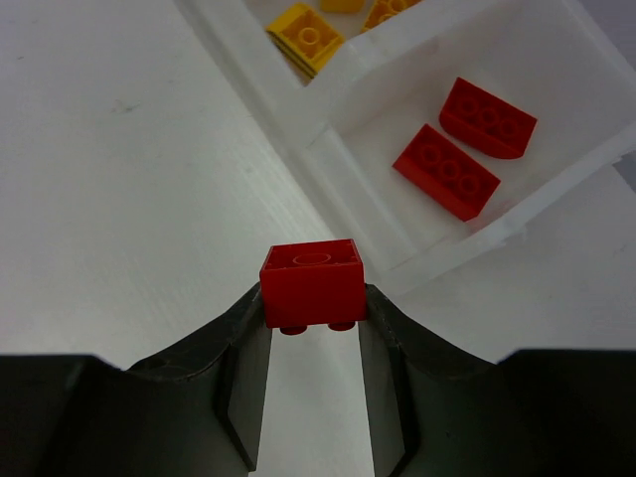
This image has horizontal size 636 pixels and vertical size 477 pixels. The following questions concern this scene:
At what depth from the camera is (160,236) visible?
0.822 feet

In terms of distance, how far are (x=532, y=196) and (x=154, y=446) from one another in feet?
0.694

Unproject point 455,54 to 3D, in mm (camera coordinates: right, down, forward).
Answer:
(95, -123, 261)

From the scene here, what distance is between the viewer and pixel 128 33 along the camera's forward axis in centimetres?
27.8

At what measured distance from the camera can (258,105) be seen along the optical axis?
0.276 m

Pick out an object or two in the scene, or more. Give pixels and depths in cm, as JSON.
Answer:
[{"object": "small red brick", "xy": [312, 283], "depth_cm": 11.8}]

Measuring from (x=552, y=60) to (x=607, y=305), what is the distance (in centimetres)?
17.3

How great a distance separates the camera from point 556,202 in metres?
0.286

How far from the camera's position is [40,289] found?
0.236 m

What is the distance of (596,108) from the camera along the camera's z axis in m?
0.243

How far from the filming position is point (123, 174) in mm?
256

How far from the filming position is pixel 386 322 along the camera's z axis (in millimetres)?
101

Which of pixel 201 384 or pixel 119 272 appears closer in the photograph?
pixel 201 384

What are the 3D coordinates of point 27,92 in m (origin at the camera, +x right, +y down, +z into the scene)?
(-0.194, -0.097, 0.261)

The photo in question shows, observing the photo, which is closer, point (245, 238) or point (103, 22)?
point (245, 238)

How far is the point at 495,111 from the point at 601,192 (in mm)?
110
